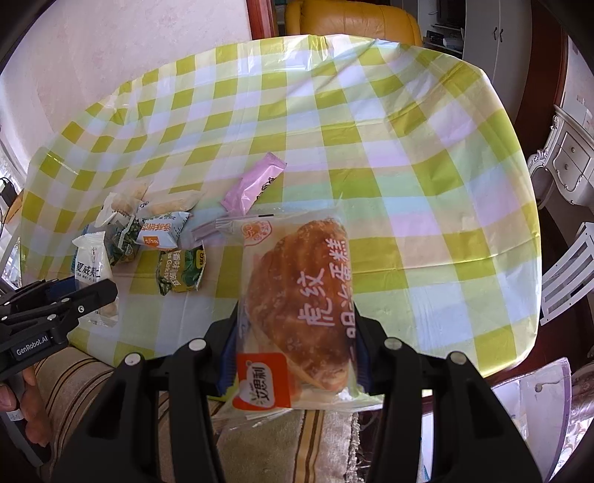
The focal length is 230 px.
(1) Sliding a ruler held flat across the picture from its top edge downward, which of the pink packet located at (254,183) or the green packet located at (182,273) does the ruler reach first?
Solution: The pink packet
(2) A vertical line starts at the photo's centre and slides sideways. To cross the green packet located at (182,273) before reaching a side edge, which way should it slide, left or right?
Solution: Left
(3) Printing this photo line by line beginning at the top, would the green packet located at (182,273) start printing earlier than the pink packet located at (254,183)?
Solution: No
